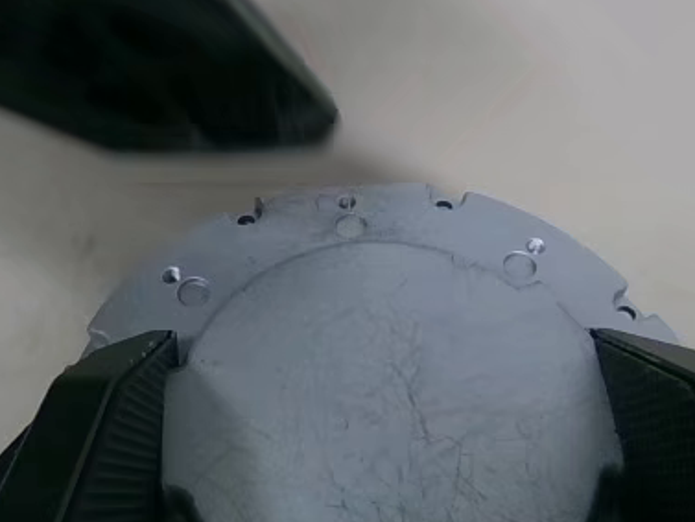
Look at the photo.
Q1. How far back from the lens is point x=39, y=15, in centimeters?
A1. It's 8.1 cm away.

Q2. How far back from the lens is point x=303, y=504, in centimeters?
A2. It's 8.3 cm away.

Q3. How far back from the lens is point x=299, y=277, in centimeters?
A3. It's 10.1 cm away.

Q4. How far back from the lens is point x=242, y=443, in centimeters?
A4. It's 8.7 cm away.

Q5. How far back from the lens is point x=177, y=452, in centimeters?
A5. It's 8.6 cm away.

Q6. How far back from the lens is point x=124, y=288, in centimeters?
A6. It's 10.3 cm away.

